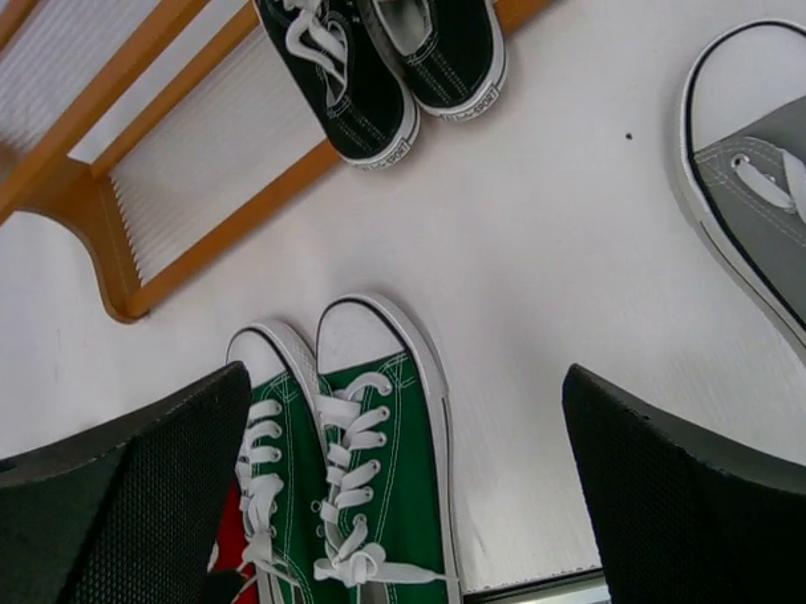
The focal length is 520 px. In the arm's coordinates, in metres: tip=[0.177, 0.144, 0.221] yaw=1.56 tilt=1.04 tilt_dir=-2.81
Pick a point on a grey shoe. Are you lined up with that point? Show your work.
Grey shoe: at (760, 100)
Spot straight below the gripper: (573, 368)
Gap right in the picture ≈ 0.104 m
Gap up in the picture ≈ 0.135 m
Picture right, in the arm's axes = (cos(yaw), sin(yaw)) = (cos(1.56), sin(1.56)) = (0.011, 1.000)
Picture up, in the arm's axes = (-sin(yaw), cos(yaw)) = (-1.000, 0.011)
Move = gap right × picture right + gap up × picture up = 0.104 × (0.011, 1.000) + 0.135 × (-1.000, 0.011) = (-0.134, 0.105) m
Goal = tip + move = (0.177, 0.144) + (-0.134, 0.105) = (0.043, 0.249) m
Length of the move = √((-0.134)² + 0.105²) = 0.170 m
Lined up (within 0.02 m)? 0.170 ≥ 0.02, so no
